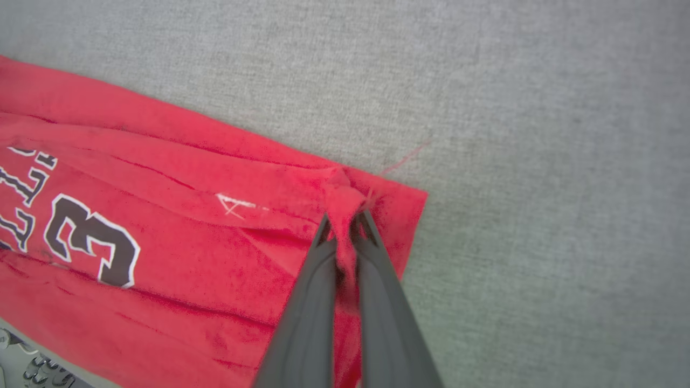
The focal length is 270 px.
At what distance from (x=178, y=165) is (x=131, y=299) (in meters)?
0.079

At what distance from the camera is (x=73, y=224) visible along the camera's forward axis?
15.2cm

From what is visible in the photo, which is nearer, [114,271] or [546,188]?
[546,188]

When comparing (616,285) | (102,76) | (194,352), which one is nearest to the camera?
(616,285)

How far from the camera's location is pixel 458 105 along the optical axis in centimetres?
11.9

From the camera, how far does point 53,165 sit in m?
0.161

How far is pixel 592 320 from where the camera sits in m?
0.104

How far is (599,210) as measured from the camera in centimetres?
10.6

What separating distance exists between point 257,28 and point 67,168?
147 mm

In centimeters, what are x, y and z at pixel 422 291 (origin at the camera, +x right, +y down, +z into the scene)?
(3.5, 4.5, 11.7)

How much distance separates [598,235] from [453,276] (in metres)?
0.061

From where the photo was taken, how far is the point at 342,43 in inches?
5.22

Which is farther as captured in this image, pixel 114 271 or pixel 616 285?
pixel 114 271

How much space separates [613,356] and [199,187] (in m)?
0.199

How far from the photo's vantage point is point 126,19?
16.6 cm

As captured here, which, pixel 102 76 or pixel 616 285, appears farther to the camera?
pixel 102 76

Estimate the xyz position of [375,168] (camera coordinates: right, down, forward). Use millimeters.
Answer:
(15, -11, 123)

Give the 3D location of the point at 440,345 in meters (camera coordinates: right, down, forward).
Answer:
(0.043, 0.069, 0.115)

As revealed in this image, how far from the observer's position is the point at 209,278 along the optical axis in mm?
131

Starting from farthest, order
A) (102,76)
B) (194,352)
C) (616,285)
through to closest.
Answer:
(102,76) > (194,352) > (616,285)

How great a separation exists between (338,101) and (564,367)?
15.4 centimetres

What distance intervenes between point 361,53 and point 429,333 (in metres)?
0.136

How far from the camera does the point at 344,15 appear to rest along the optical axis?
135 mm
